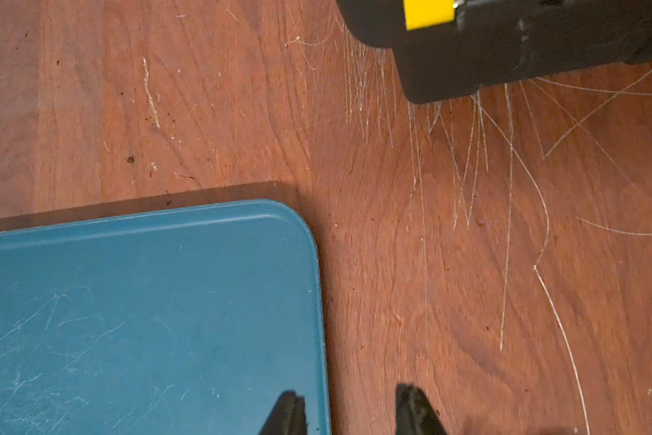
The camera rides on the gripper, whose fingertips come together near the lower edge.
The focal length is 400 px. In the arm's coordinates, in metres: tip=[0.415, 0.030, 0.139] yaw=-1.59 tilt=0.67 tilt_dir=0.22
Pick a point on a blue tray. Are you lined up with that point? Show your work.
Blue tray: at (54, 331)
Spot straight below the gripper: (402, 335)
Gap right in the picture ≈ -0.224 m
Gap up in the picture ≈ -0.006 m
Picture right, in the arm's axes = (cos(yaw), sin(yaw)) = (cos(-1.59), sin(-1.59)) = (-0.019, -1.000)
Picture up, in the arm's axes = (-sin(yaw), cos(yaw)) = (1.000, -0.019)
Move = gap right × picture right + gap up × picture up = -0.224 × (-0.019, -1.000) + (-0.006) × (1.000, -0.019) = (-0.002, 0.224) m
New position = tip + move = (0.415, 0.030) + (-0.002, 0.224) = (0.413, 0.254) m
Length of the move = √((-0.002)² + 0.224²) = 0.224 m
Lined up (within 0.02 m)? 0.224 ≥ 0.02, so no
